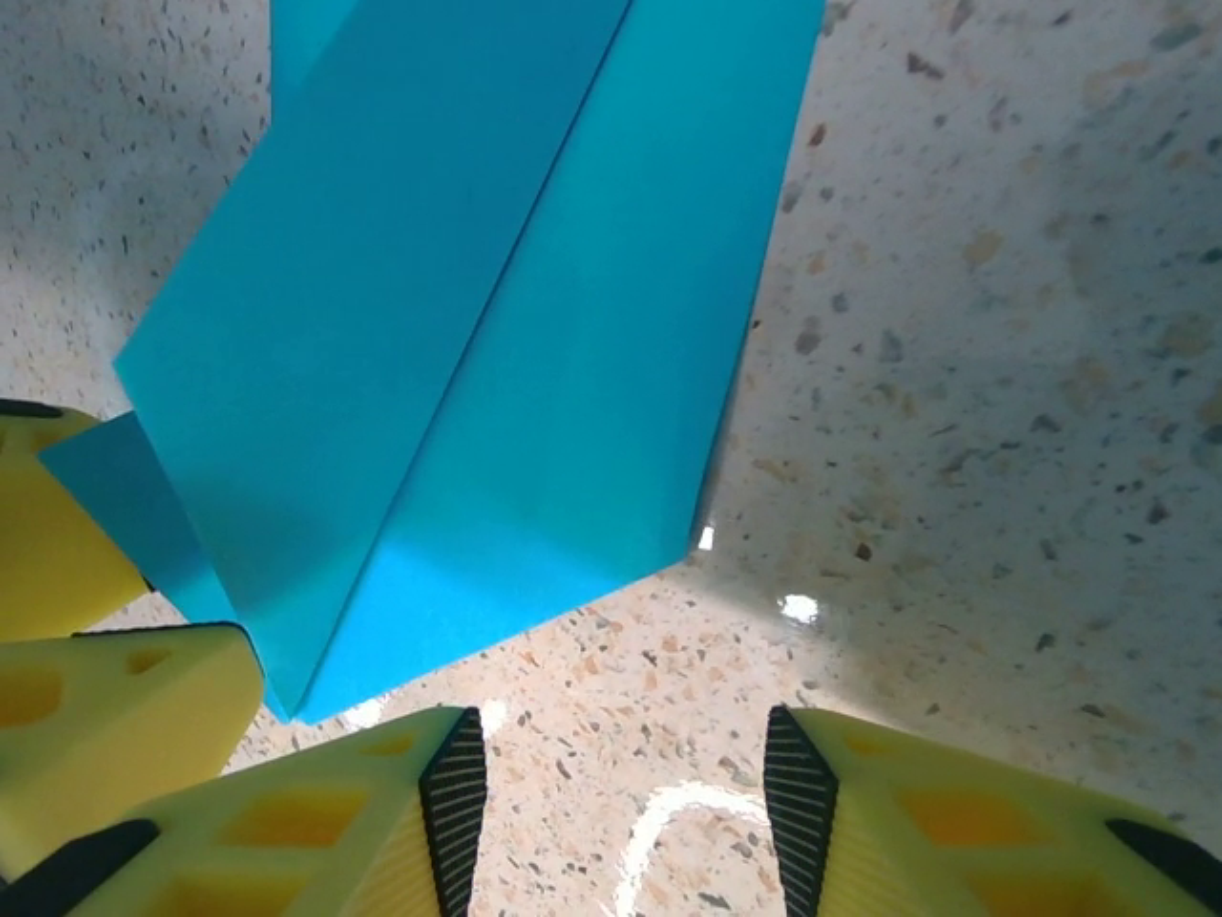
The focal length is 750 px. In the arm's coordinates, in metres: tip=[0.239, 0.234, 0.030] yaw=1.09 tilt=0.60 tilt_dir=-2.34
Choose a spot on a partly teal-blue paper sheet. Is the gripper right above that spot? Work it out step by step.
Partly teal-blue paper sheet: at (545, 491)
Spot straight below the gripper: (713, 655)
Offset right in the image ~ -0.029 m
Offset up in the image ~ 0.021 m
Image right, in the arm's axes = (cos(yaw), sin(yaw)) = (cos(1.09), sin(1.09)) = (0.462, 0.887)
Image up, in the arm's axes = (-sin(yaw), cos(yaw)) = (-0.887, 0.462)
Move = offset right * image right + offset up * image up = -0.029 * (0.462, 0.887) + 0.021 * (-0.887, 0.462) = (-0.032, -0.016) m
Goal = tip + move = (0.239, 0.234) + (-0.032, -0.016) = (0.207, 0.218) m
Distance to move = sqrt((-0.032)**2 + (-0.016)**2) = 0.036 m
Lined up (within 0.02 m)? 0.036 >= 0.02, so no
